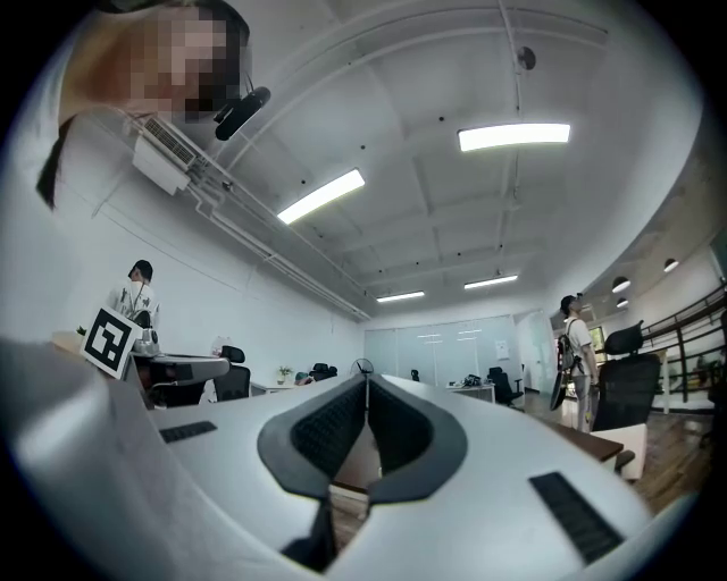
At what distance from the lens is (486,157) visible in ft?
6.00

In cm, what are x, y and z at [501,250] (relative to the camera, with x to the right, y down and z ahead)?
(318.8, -97.6, 341.7)

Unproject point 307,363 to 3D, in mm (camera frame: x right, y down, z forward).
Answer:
(-1320, 1595, 3481)

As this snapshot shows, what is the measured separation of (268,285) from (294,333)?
1122 millimetres

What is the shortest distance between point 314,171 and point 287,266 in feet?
5.26

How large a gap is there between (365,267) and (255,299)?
2.86 metres

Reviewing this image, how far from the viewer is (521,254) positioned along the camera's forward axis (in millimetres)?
3218

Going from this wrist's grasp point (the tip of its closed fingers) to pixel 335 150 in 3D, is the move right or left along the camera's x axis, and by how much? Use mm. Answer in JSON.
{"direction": "left", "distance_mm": 423}

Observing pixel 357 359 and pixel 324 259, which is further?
pixel 357 359

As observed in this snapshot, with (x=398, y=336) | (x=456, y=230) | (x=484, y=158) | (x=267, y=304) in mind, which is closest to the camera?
(x=484, y=158)

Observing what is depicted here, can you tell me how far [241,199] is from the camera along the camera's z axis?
2.09 meters

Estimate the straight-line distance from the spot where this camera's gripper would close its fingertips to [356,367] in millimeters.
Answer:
5200

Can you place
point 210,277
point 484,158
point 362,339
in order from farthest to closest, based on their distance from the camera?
point 362,339 → point 210,277 → point 484,158

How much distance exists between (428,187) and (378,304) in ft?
13.08

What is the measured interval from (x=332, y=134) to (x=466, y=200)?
7.924 feet

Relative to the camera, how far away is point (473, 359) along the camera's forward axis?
3.76 m

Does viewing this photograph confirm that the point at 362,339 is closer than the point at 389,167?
No

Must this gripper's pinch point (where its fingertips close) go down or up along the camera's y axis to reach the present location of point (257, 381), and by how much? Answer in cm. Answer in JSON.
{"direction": "down", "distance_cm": 149.2}

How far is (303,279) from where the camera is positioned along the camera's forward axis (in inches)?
129.09

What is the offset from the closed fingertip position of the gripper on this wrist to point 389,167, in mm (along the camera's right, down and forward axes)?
(326, -1892, 2102)

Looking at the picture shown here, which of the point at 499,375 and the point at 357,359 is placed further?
the point at 357,359

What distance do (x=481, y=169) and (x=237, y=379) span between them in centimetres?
433.1

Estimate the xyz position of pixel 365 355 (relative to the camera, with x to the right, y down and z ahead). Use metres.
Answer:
(-0.072, 2.044, 5.210)

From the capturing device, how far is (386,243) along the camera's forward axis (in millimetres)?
3761

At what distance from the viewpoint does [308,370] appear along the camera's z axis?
3460mm

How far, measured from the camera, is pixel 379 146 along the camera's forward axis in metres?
1.88

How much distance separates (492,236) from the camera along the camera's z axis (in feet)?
10.58
